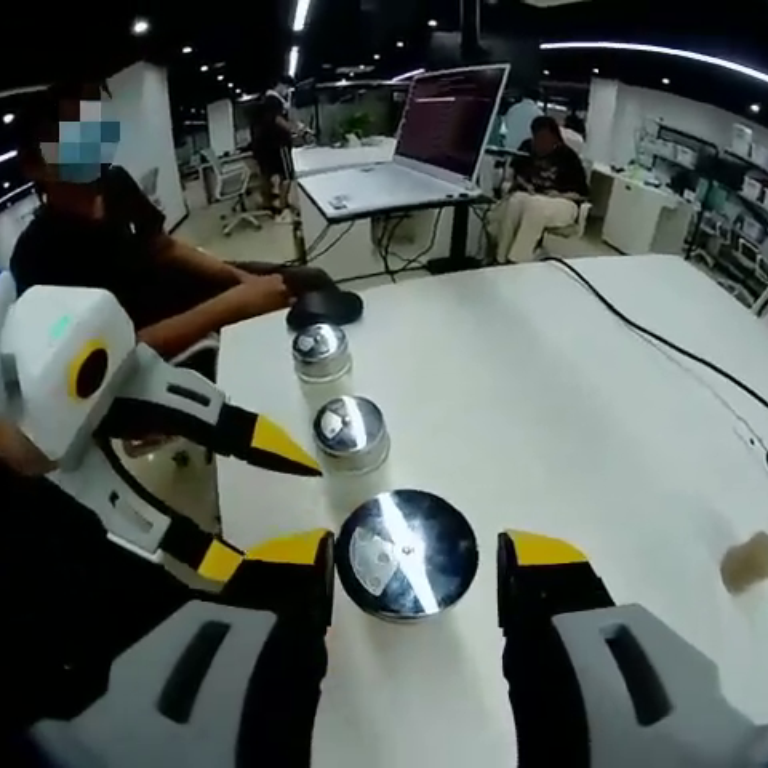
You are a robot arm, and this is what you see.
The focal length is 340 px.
Suppose one were moved onto the camera's line of sight to the other, both keeping their distances. Which of the black mouse or the shiny steel cap at 320,344 would do the blocking?

the shiny steel cap

Would the shiny steel cap at 320,344 need a longer hook than the laptop to pull it in to the camera?

no

